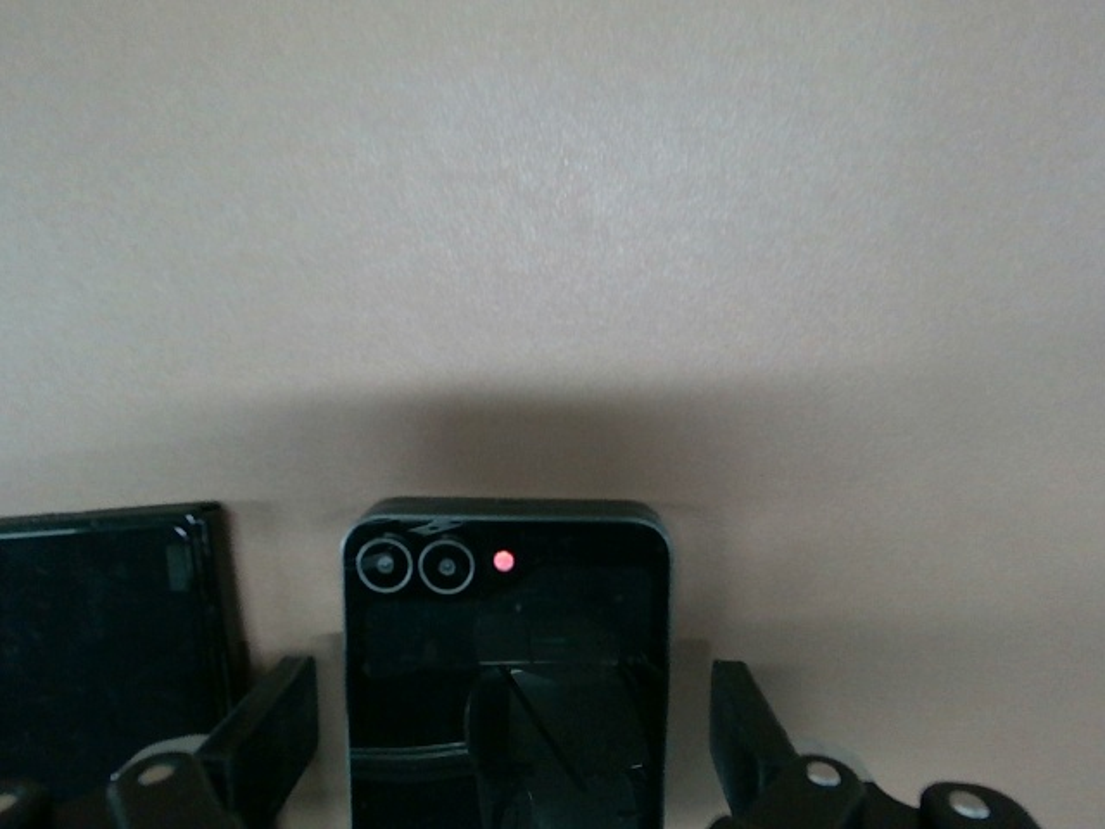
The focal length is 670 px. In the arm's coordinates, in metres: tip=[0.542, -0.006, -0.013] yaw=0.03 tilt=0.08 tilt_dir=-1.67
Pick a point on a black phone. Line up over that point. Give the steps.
Black phone: pixel (508, 620)
Where the gripper would land: (515, 675)
Gap right in the picture ~ 0.001 m
Gap up in the picture ~ 0.026 m
Picture right, in the arm's axes = (cos(yaw), sin(yaw)) = (cos(0.03), sin(0.03)) = (1.000, 0.030)
Picture up, in the arm's axes = (-sin(yaw), cos(yaw)) = (-0.030, 1.000)
Move = gap right * picture right + gap up * picture up = 0.001 * (1.000, 0.030) + 0.026 * (-0.030, 1.000) = (0.000, 0.026) m
Goal = tip + move = (0.542, -0.006) + (0.000, 0.026) = (0.542, 0.020) m
Length of the move = sqrt(0.000**2 + 0.026**2) = 0.026 m
Lined up to begin with (within 0.02 m)? 0.026 >= 0.02, so no
